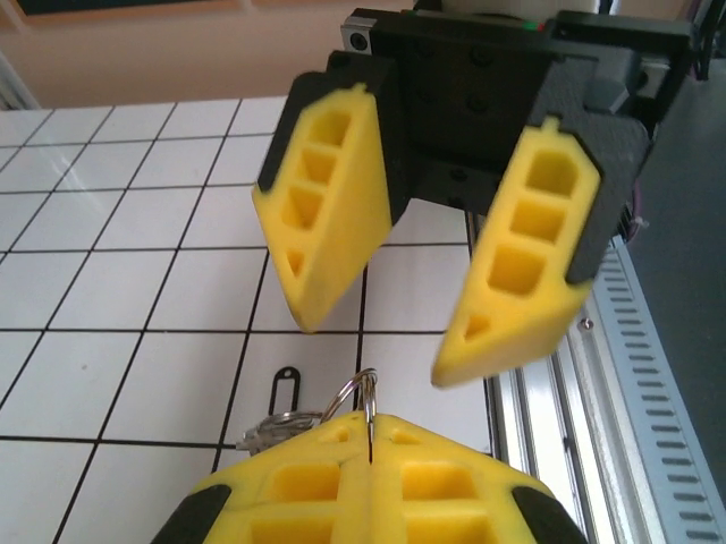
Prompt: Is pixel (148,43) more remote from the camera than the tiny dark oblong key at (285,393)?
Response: yes

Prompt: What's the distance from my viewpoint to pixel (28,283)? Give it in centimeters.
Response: 45.7 cm

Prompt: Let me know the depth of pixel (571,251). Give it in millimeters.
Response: 96 mm

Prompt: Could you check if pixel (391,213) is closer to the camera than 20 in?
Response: yes

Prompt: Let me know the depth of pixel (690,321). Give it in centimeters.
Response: 36.0 cm

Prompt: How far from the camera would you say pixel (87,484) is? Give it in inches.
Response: 12.8 in

